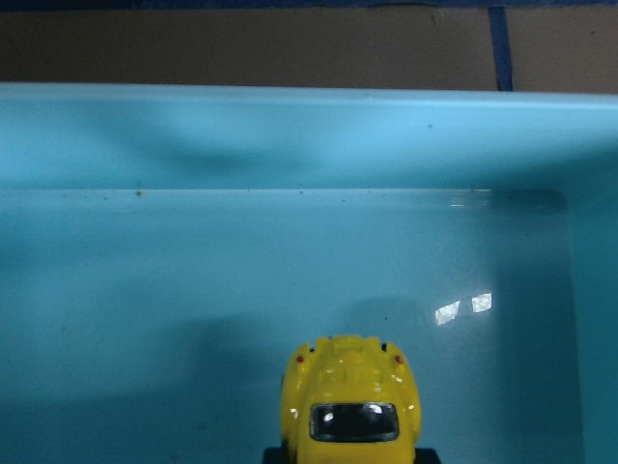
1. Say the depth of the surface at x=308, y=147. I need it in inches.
Approximately 6.8 inches.
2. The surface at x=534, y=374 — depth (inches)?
Approximately 9.1 inches.
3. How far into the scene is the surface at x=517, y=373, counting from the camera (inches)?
Approximately 9.1 inches.
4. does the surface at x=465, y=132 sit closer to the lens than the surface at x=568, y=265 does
Yes.
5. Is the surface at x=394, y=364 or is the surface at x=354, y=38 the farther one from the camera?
The surface at x=354, y=38.
